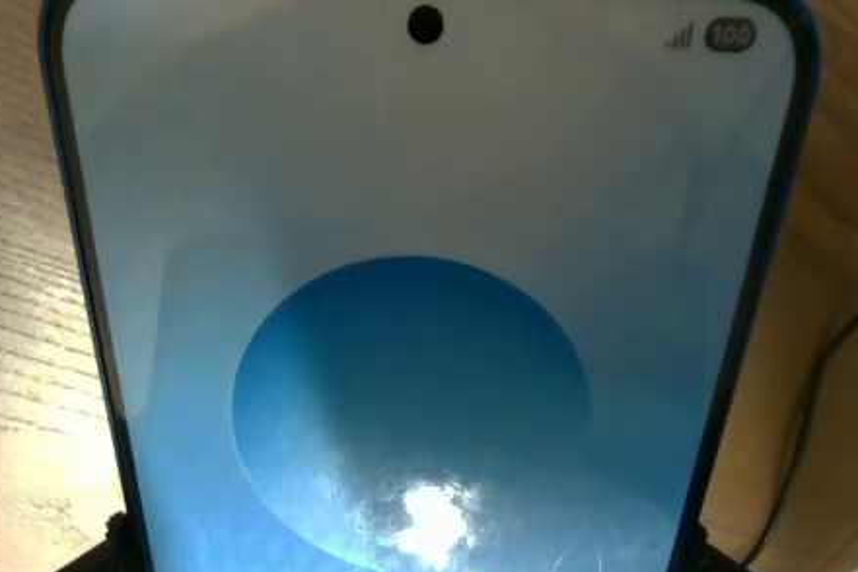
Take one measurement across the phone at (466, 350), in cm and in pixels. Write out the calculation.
Actual span ≈ 7.8 cm
Edge pixels: (98, 350), (742, 350)
Span in the image = 742 - 98 = 644 px
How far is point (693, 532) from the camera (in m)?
0.086
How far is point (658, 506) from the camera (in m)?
0.083
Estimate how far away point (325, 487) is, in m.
0.082
